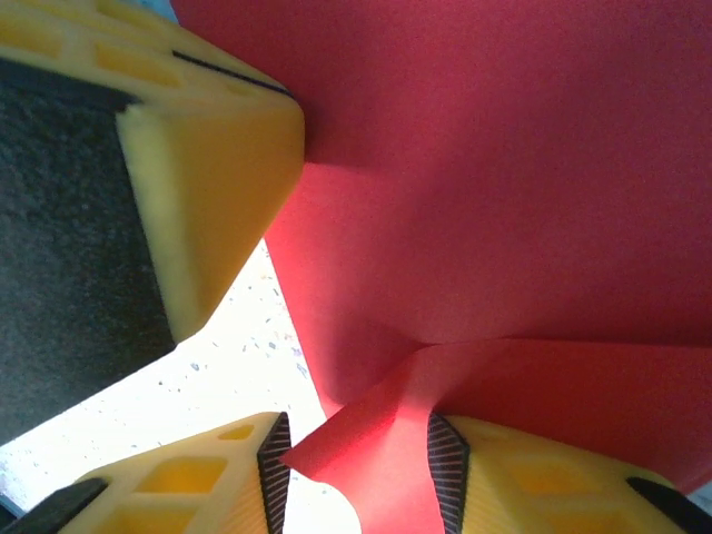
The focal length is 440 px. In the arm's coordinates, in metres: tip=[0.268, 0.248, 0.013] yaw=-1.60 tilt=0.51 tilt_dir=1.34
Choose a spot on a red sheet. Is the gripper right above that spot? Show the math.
Red sheet: pixel (507, 184)
Spot straight below the gripper: (364, 433)
Error right in the picture ≈ 0.023 m
Error up in the picture ≈ 0.054 m
Picture right, in the arm's axes = (cos(yaw), sin(yaw)) = (cos(-1.60), sin(-1.60)) = (-0.029, -1.000)
Picture up, in the arm's axes = (-sin(yaw), cos(yaw)) = (1.000, -0.029)
Move = error right × picture right + error up × picture up = 0.023 × (-0.029, -1.000) + 0.054 × (1.000, -0.029) = (0.053, -0.025) m
Goal = tip + move = (0.268, 0.248) + (0.053, -0.025) = (0.321, 0.223) m
Length of the move = √(0.053² + (-0.025)²) = 0.059 m
Lined up (within 0.02 m)? 0.059 ≥ 0.02, so no
